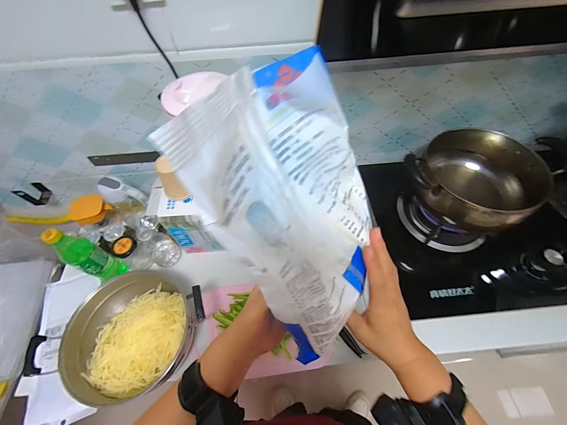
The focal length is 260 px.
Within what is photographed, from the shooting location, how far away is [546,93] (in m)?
0.62

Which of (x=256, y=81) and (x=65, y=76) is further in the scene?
(x=65, y=76)

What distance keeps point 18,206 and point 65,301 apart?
1.257 feet

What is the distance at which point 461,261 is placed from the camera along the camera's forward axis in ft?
2.53

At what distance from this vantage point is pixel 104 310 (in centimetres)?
61.1

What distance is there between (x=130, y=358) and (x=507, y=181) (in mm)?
887

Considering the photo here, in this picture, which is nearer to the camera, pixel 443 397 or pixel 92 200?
pixel 443 397

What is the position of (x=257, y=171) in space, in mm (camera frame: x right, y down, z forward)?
(-22, -34, 212)

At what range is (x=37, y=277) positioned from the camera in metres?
0.72

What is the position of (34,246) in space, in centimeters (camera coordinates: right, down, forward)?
(-73.0, 10.0, 75.3)

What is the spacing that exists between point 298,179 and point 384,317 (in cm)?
19.0

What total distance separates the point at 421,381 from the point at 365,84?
0.54 meters

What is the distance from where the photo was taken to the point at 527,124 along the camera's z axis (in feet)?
2.26

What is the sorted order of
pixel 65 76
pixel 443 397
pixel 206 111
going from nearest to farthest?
1. pixel 206 111
2. pixel 443 397
3. pixel 65 76

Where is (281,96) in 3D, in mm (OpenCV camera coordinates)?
(-2, -103, 228)

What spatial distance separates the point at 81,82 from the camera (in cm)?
49.3

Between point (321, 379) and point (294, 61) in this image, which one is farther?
point (321, 379)

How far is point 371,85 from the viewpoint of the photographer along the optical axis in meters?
0.56

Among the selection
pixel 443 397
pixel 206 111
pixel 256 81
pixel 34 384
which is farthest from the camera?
pixel 34 384

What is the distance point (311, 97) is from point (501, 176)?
1.908 ft

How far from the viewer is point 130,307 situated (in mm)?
618

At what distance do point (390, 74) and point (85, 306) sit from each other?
32.62 inches

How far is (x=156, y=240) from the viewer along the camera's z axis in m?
0.71
